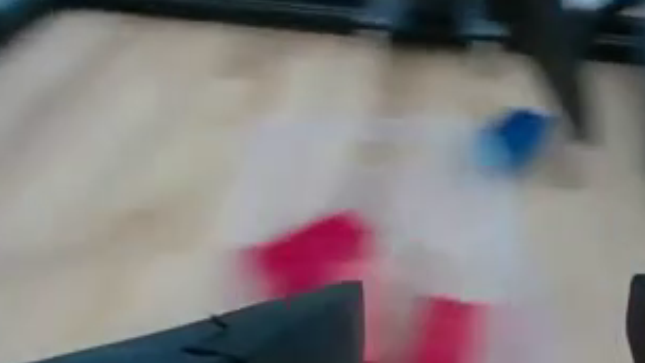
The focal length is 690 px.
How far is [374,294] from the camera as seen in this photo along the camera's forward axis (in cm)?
39.1

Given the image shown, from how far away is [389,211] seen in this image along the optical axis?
45.1cm

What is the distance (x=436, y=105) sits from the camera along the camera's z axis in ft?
1.851

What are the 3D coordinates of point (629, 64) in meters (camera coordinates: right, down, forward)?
(0.291, -0.112, 0.618)

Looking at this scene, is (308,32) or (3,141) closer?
(3,141)

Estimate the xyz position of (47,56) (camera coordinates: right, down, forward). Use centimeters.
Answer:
(-23.3, -10.8, 63.9)

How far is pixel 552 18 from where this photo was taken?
0.236 meters

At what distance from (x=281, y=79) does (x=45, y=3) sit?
26.3cm

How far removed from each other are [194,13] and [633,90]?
16.70 inches

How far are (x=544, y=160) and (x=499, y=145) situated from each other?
0.044 m

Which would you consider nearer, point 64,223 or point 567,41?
point 567,41

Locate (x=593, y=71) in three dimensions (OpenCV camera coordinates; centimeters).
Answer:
(25.1, -10.3, 60.8)

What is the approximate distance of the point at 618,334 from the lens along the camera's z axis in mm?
357

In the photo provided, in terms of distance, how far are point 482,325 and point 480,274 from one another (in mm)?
41

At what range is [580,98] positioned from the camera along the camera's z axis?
9.25 inches

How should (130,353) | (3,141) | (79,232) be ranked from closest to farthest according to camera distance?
(130,353), (79,232), (3,141)

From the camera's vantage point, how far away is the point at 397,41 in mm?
660

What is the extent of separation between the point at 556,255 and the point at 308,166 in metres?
0.184

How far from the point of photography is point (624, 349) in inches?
13.73

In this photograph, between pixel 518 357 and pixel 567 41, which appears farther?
pixel 518 357

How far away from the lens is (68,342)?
0.372 metres

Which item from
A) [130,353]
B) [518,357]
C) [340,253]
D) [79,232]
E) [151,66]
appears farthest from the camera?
[151,66]

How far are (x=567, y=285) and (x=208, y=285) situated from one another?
8.15 inches
